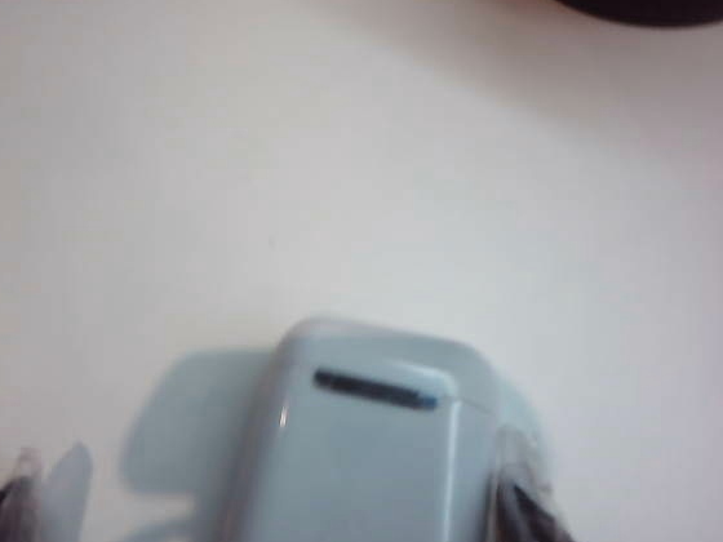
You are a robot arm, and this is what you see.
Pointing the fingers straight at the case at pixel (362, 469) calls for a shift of 1.6 centimetres to the right and 0.4 centimetres up.
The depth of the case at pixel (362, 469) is 9.4 centimetres.
